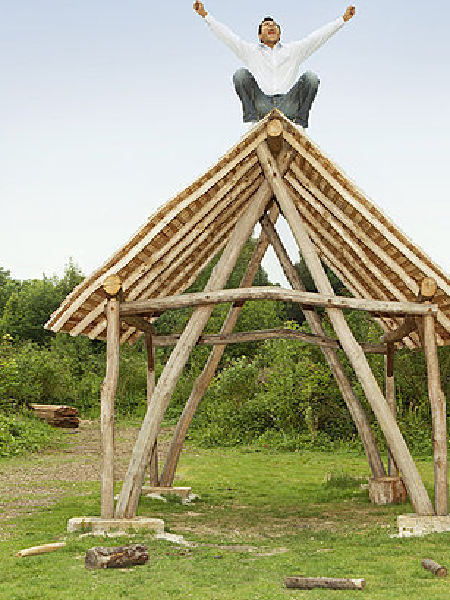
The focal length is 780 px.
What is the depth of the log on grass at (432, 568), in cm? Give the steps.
Opposite edges: (421, 561), (447, 575)
Real span: about 23.0 cm
Span in the image = sqrt((447 - 421)^2 + (575 - 561)^2) = 30 px
Distance from the camera = focal length * real span / span in the image = 780 * 23.0 / 30 = 598.0 cm
